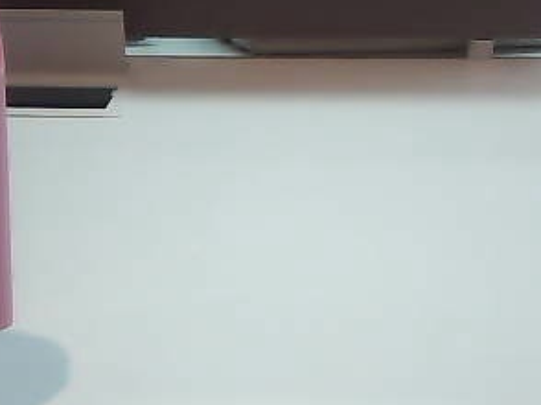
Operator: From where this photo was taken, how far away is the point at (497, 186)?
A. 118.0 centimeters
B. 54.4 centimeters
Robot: B.
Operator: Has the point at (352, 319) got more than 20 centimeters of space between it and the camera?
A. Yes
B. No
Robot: A.
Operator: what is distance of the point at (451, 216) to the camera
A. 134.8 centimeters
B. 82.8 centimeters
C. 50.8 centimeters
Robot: C.
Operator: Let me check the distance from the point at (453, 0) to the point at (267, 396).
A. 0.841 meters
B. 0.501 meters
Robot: B.
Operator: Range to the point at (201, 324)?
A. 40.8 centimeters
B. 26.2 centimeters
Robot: A.
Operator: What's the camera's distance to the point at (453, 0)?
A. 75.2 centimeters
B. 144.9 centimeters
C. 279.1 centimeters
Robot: A.
